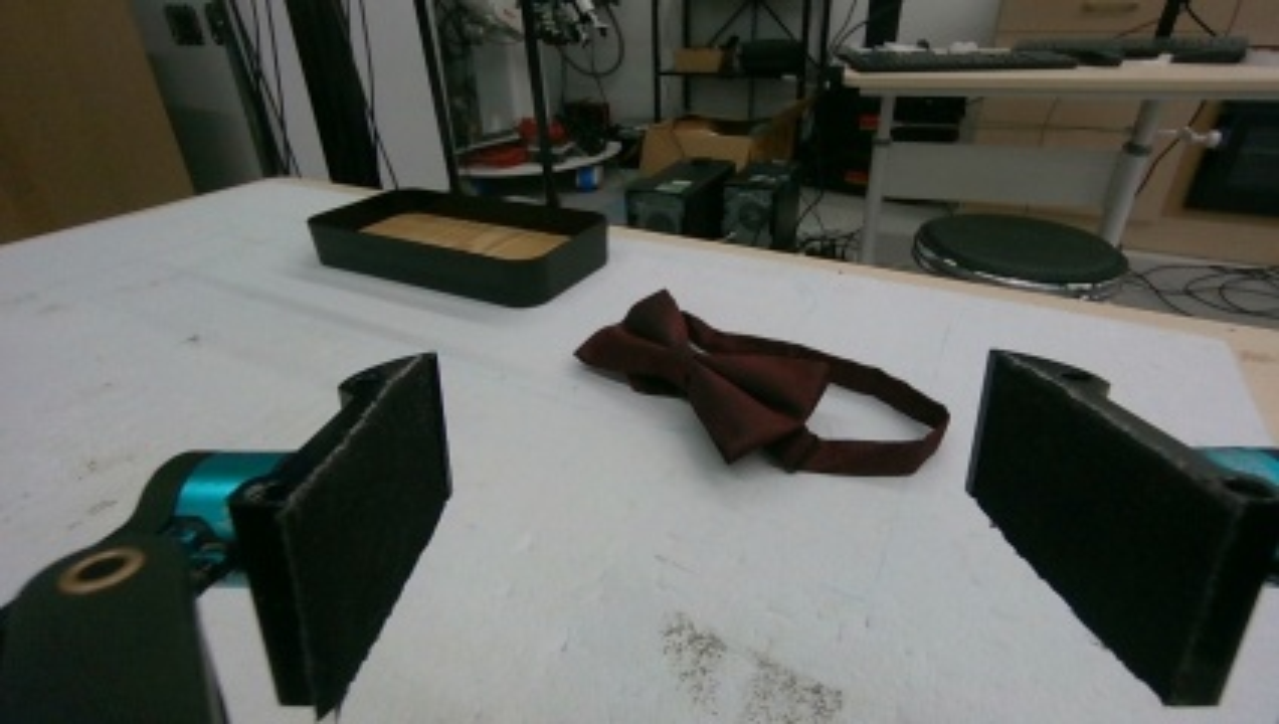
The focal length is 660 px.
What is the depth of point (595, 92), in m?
3.561
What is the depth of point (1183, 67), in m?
1.256
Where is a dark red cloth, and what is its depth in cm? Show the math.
Location: (752, 381)
Edges: (592, 337), (923, 459)
Size in the image = sqrt((923 - 592)^2 + (459 - 337)^2) = 353 px
Real size: about 15.4 cm
Depth = focal length * real size / size in the image = 660 * 15.4 / 353 = 28.8 cm
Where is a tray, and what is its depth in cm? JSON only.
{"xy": [496, 266], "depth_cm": 37.4}
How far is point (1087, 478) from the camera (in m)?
0.078
